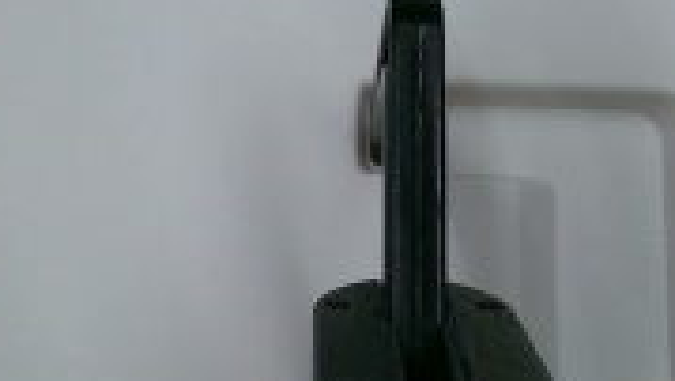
Input: Camera distance of the point at <605, 269>? (Unit: centimetres) Number only.
Output: 13.2
Input: Camera distance of the point at <246, 130>? (Unit: centimetres) Number only.
Output: 13.0
Input: Camera distance of the point at <537, 277>? (Unit: centimetres) Number only.
Output: 13.0
